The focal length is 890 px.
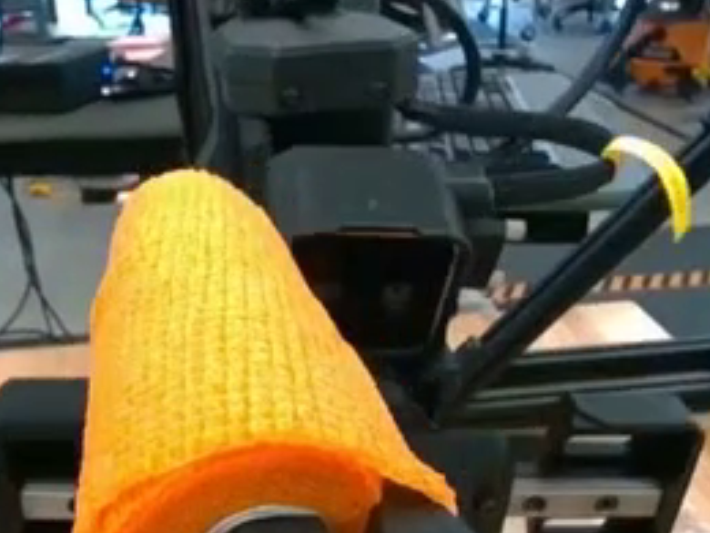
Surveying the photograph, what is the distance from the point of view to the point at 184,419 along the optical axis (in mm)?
96

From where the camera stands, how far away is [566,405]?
0.25 metres

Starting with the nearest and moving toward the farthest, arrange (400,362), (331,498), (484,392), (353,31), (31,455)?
1. (331,498)
2. (31,455)
3. (400,362)
4. (353,31)
5. (484,392)

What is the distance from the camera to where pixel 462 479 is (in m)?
0.21

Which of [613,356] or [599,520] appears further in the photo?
[613,356]

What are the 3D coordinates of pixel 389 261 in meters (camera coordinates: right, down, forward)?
(0.008, -0.001, 0.221)

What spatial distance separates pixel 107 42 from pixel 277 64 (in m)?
0.83

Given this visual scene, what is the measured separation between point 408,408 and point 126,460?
0.15 metres

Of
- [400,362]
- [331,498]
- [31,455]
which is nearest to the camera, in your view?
[331,498]

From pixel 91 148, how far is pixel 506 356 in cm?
51.5

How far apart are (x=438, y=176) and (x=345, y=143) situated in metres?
0.06

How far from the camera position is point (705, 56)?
484.2cm

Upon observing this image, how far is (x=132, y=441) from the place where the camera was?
0.10 meters

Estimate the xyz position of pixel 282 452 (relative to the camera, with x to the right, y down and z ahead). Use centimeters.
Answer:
(-0.8, 1.9, 9.0)

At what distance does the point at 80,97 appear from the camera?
951 millimetres

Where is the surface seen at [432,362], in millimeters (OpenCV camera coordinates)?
(21, 27, 247)

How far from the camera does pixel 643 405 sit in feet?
0.80

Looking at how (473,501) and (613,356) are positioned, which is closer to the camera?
(473,501)

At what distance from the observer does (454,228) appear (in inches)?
8.64

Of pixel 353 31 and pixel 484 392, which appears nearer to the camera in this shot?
pixel 353 31

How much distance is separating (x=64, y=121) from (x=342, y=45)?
72.9 cm

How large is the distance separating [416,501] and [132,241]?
0.264ft

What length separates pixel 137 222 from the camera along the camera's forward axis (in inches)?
6.31
